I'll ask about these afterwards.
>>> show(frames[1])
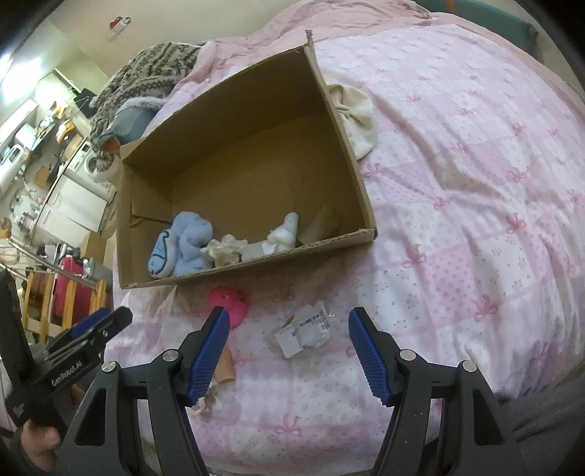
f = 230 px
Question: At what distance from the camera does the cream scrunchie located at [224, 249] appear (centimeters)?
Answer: roughly 23.1 centimetres

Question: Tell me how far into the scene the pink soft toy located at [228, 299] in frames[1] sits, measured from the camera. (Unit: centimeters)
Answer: roughly 21.5 centimetres

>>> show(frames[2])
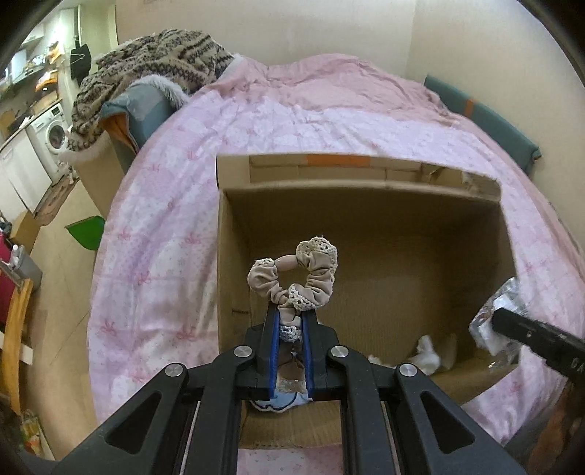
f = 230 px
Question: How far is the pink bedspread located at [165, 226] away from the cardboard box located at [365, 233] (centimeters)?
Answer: roughly 27.6 centimetres

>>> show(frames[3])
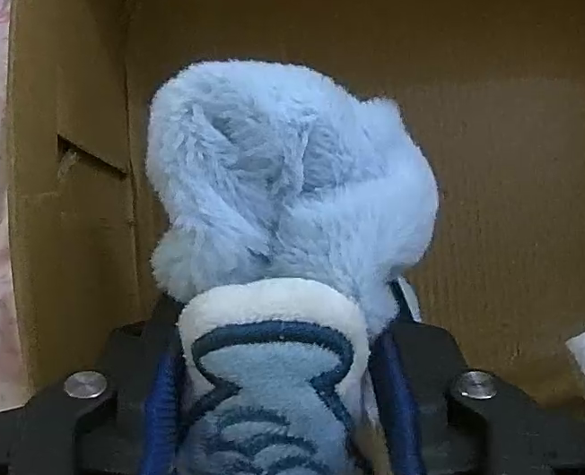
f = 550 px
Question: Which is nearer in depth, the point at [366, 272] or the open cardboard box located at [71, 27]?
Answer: the point at [366, 272]

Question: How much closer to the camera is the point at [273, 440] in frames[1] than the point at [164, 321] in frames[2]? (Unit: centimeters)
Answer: 8.1 centimetres

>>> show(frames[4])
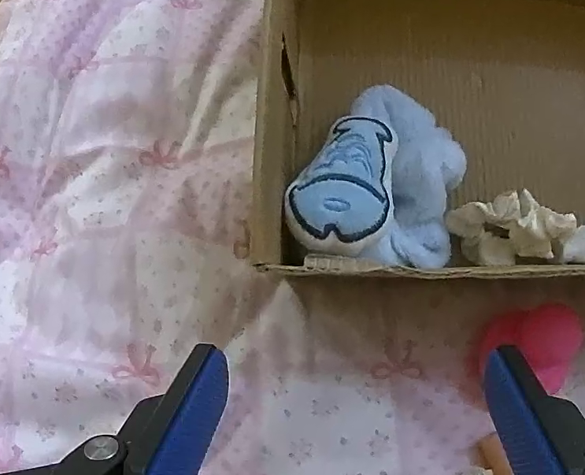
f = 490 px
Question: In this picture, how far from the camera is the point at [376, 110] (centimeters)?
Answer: roughly 22.3 centimetres

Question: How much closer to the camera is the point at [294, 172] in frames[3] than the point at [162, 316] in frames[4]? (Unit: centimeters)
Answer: 12.5 centimetres

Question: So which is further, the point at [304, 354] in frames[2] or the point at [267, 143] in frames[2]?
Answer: the point at [267, 143] in frames[2]

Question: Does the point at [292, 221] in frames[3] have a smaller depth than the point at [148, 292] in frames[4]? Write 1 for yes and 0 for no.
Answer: 1

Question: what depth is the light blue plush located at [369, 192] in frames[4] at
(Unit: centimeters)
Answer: roughly 19.2 centimetres

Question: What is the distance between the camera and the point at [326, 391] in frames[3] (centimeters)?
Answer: roughly 8.8 centimetres

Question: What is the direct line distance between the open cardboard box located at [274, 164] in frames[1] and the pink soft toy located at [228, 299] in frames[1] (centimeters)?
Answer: roughly 16.3 centimetres

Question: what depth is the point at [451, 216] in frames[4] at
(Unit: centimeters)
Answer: roughly 22.6 centimetres

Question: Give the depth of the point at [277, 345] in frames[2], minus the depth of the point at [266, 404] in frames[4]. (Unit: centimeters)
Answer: -11.8 centimetres

